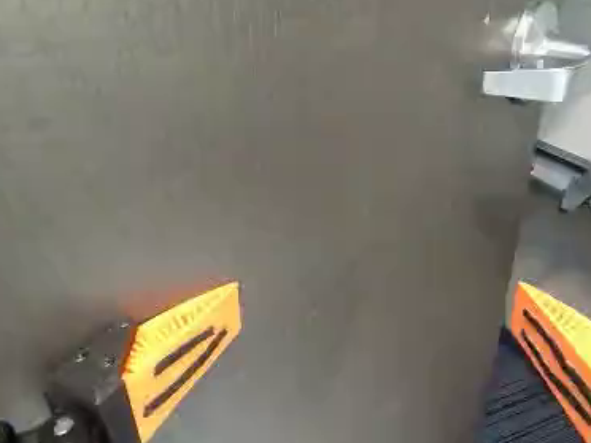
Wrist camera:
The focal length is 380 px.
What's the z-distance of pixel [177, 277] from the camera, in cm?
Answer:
16.6 cm
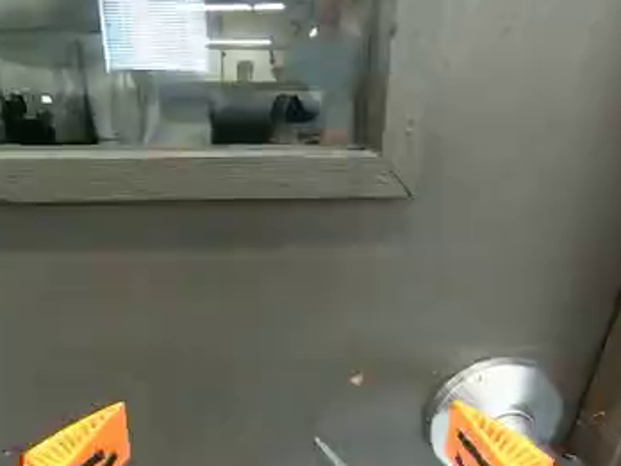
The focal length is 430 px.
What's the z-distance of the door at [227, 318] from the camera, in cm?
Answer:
23.3 cm
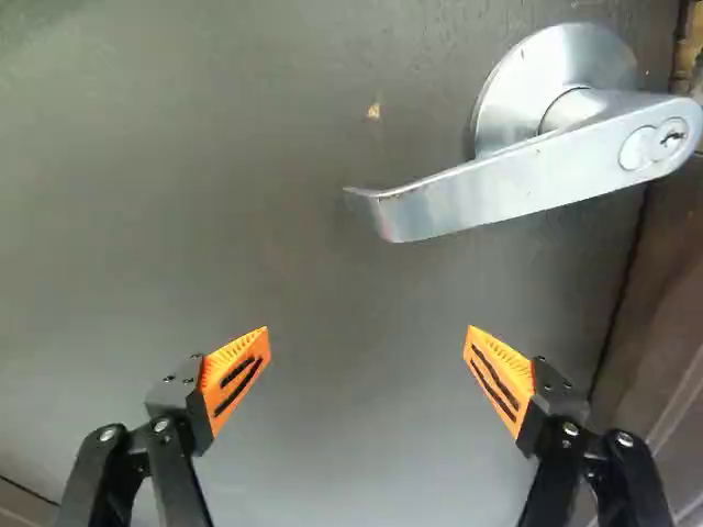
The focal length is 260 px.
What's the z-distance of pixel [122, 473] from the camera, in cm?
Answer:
9.8 cm
